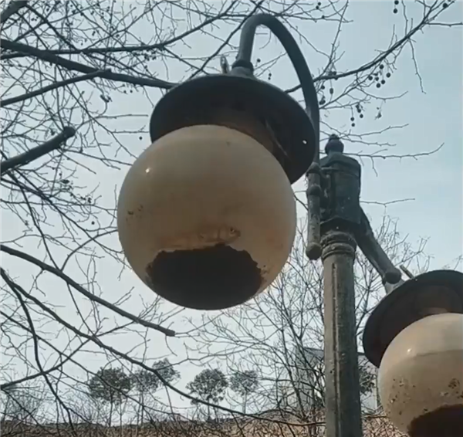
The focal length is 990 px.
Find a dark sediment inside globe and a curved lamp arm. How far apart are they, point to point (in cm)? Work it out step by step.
Dark sediment inside globe: pixel (204, 276), depth: about 189.6 cm
Curved lamp arm: pixel (309, 109), depth: about 249.2 cm
Offset across the image: about 46.0 cm
Depth offset = 249.2 - 189.6 = 59.6 cm
Total distance = sqrt(offset across the image^2 + depth offset^2) = sqrt(46.0^2 + 59.6^2) = 75.3 cm
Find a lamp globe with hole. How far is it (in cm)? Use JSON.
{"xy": [214, 191], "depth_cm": 182.9}
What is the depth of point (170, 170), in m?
1.859
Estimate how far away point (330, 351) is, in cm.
218.6
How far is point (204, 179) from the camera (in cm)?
183.6
